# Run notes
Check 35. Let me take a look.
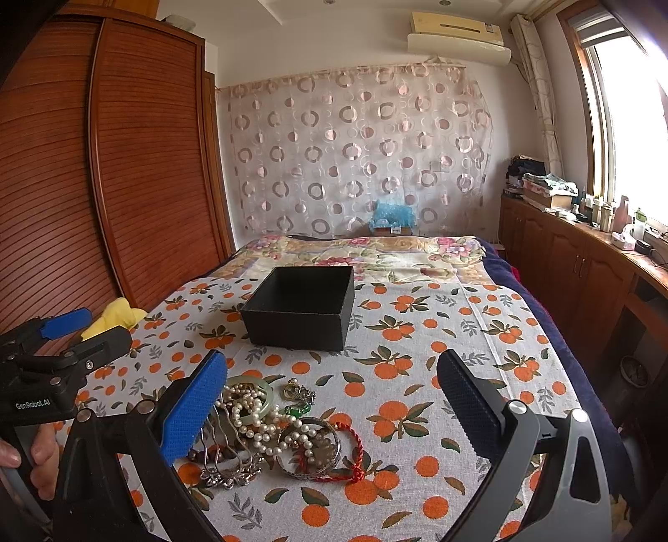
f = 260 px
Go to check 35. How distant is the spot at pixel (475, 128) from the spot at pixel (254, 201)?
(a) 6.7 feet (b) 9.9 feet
(a) 6.7 feet

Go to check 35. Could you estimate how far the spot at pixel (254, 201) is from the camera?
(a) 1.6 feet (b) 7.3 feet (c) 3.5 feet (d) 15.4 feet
(b) 7.3 feet

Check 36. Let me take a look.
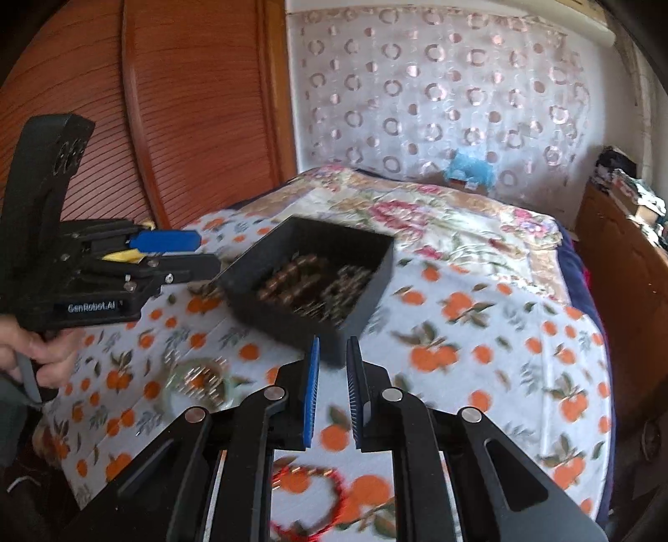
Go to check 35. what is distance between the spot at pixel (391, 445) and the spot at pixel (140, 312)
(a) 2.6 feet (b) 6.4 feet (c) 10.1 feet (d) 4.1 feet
(a) 2.6 feet

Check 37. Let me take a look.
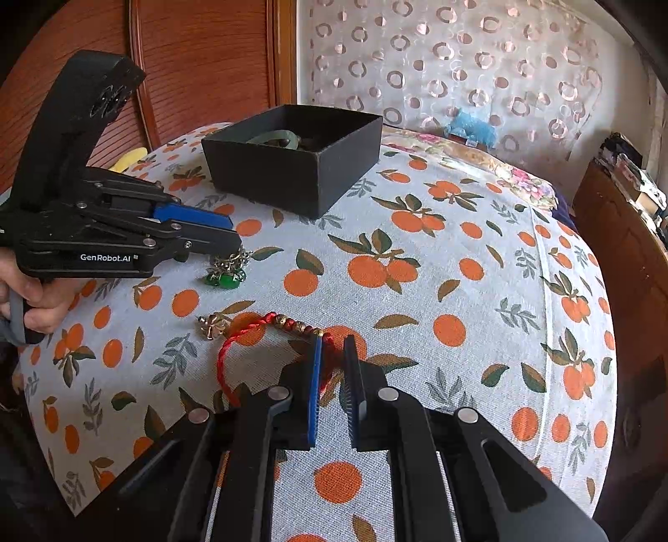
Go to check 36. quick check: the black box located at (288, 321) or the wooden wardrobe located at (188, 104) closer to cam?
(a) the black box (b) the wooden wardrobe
(a) the black box

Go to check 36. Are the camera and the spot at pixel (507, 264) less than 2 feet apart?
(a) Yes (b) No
(b) No

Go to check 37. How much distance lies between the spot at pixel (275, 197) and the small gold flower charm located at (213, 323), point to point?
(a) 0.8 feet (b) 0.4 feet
(b) 0.4 feet

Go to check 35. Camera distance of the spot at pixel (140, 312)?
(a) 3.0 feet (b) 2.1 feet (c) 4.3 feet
(b) 2.1 feet

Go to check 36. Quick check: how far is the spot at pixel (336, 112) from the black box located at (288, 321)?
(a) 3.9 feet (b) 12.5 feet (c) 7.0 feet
(c) 7.0 feet

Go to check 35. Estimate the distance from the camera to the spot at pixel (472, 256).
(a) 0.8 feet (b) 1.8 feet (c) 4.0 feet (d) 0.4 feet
(c) 4.0 feet

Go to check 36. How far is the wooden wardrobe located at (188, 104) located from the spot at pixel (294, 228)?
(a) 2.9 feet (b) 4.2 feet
(a) 2.9 feet

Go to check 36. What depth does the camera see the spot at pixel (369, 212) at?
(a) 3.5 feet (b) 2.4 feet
(a) 3.5 feet

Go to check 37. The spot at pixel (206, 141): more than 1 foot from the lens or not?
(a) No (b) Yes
(a) No

